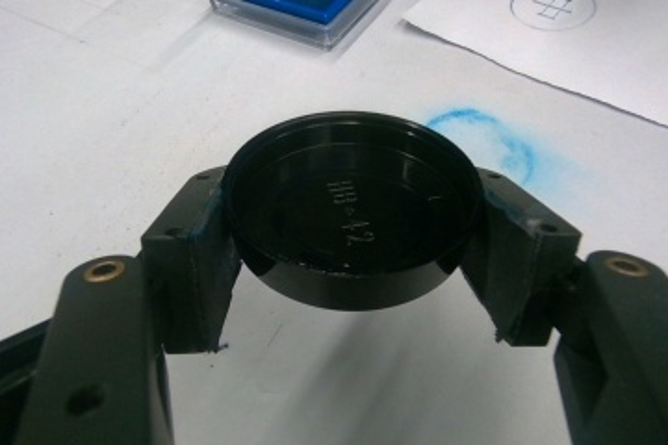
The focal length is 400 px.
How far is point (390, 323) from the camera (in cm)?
13.5
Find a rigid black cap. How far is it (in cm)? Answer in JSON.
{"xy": [353, 208], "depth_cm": 9.1}
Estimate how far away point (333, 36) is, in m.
0.21
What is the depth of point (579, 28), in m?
0.19
